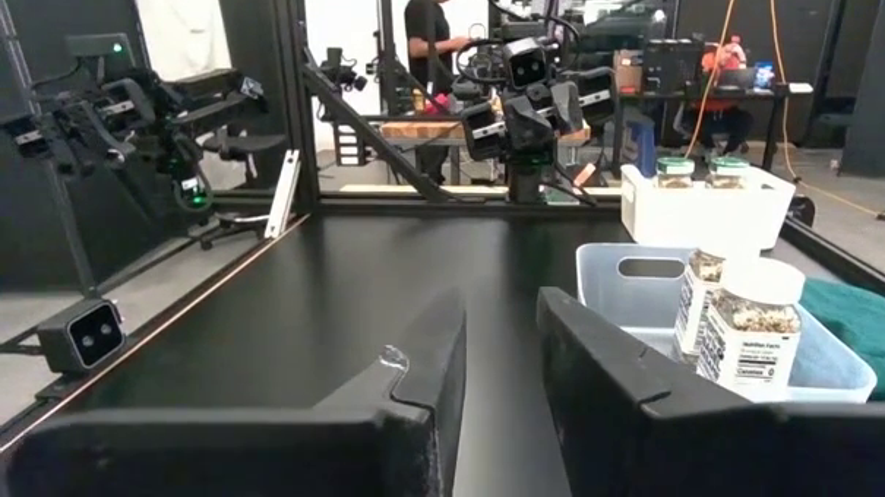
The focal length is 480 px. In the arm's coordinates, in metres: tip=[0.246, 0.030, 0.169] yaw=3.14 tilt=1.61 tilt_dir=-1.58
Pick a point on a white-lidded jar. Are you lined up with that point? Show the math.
White-lidded jar: pixel (755, 326)
Spot straight below the gripper: below the picture
Gap right in the picture ≈ 0.165 m
Gap up in the picture ≈ 0.154 m
Picture right, in the arm's axes = (cos(yaw), sin(yaw)) = (cos(3.14), sin(3.14)) = (-1.000, 0.002)
Picture up, in the arm's axes = (-sin(yaw), cos(yaw)) = (-0.002, -1.000)
Move = gap right × picture right + gap up × picture up = 0.165 × (-1.000, 0.002) + 0.154 × (-0.002, -1.000) = (-0.165, -0.154) m
Target = tip + move = (0.246, 0.030) + (-0.165, -0.154) = (0.081, -0.124) m
Length of the move = √((-0.165)² + (-0.154)²) = 0.226 m
Lined up (within 0.02 m)? 0.226 ≥ 0.02, so no
